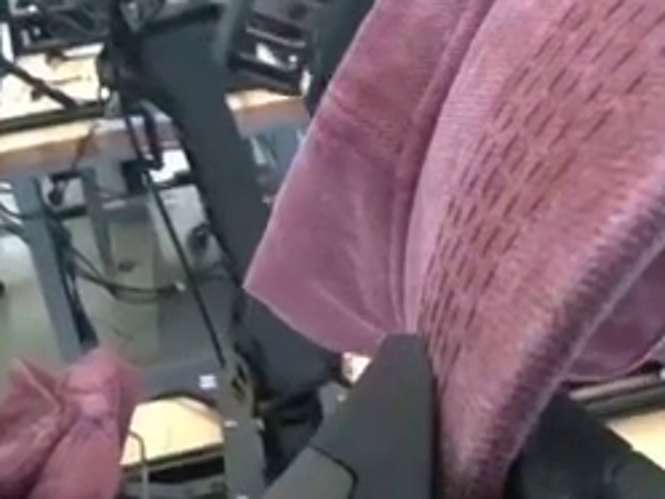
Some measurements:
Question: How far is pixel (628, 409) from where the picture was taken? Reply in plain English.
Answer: From the lens, pixel (628, 409) is about 30.1 in away.

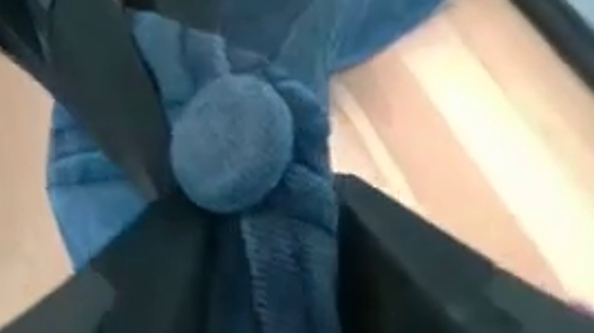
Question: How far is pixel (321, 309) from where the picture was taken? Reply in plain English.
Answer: From the lens, pixel (321, 309) is about 3.7 in away.

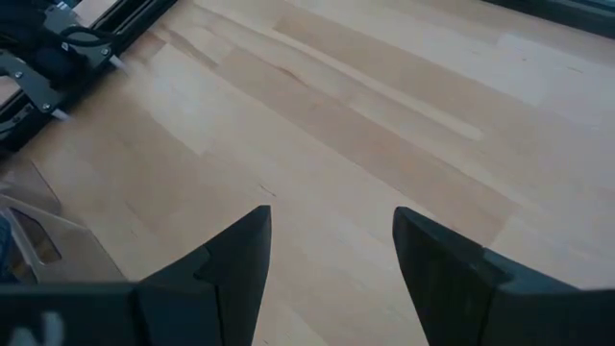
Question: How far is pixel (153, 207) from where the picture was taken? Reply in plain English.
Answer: From the lens, pixel (153, 207) is about 13.6 in away.

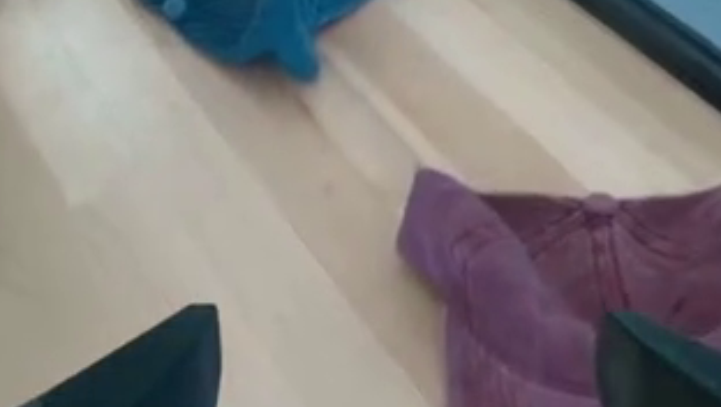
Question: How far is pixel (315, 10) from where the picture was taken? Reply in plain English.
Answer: From the lens, pixel (315, 10) is about 18.4 in away.

